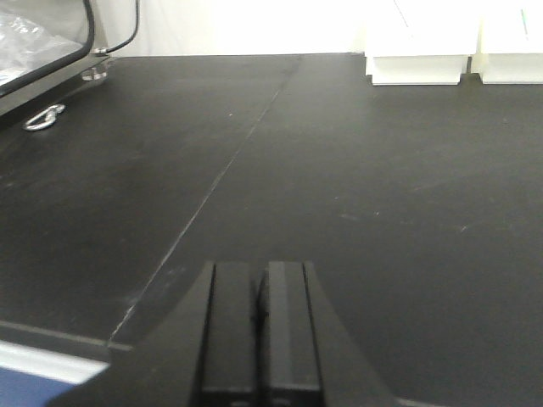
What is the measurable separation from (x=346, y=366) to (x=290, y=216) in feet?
1.06

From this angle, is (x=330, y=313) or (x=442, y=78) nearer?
(x=330, y=313)

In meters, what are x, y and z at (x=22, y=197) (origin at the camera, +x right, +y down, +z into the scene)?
(-0.272, 0.016, 0.480)

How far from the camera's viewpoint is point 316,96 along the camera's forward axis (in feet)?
2.22

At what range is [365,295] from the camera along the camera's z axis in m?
0.30

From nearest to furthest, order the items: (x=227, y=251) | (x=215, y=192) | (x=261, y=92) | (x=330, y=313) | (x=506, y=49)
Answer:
1. (x=330, y=313)
2. (x=227, y=251)
3. (x=215, y=192)
4. (x=506, y=49)
5. (x=261, y=92)

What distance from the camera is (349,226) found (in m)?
0.37

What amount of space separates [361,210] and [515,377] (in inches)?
7.25

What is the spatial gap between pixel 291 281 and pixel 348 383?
0.04 metres

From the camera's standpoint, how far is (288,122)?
1.954ft

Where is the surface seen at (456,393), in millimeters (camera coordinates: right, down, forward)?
(108, 116, 233)

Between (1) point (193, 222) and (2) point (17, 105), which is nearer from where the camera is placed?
(1) point (193, 222)

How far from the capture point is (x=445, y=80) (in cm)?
65.8

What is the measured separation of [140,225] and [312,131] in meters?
0.26

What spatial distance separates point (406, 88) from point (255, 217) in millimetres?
393

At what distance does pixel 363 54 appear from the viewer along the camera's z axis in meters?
0.87

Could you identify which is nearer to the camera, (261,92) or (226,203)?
(226,203)

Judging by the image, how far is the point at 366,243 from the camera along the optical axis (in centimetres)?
35.1

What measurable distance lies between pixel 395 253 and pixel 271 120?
32.4cm

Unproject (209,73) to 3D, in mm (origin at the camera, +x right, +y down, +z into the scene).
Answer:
(-105, -226, 851)

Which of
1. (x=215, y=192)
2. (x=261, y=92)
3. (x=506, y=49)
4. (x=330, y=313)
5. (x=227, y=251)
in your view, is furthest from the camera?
(x=261, y=92)

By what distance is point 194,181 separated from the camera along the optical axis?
47.8 centimetres

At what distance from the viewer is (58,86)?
84.4 centimetres
